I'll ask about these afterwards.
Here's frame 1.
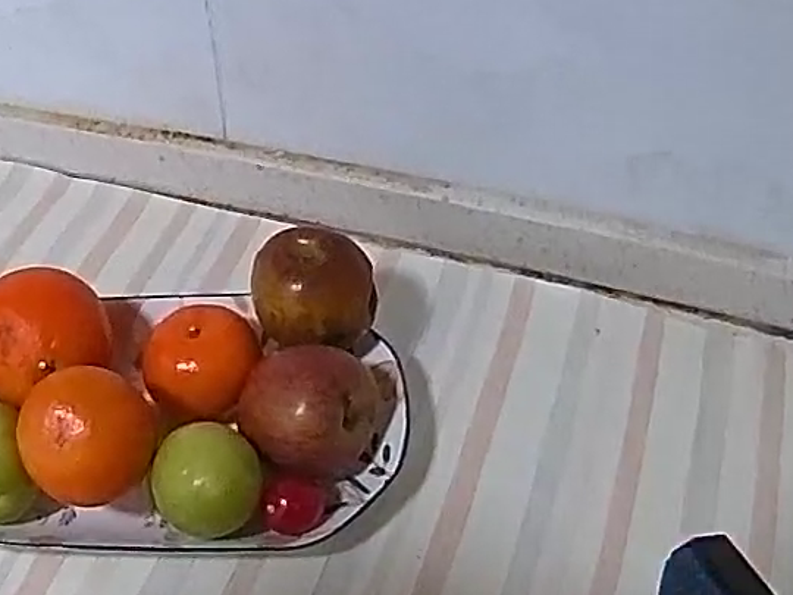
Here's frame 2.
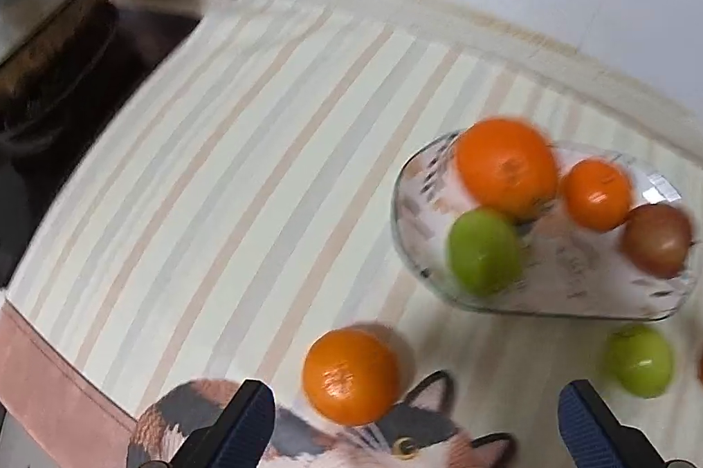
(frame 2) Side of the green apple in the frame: right.
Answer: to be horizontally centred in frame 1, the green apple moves right.
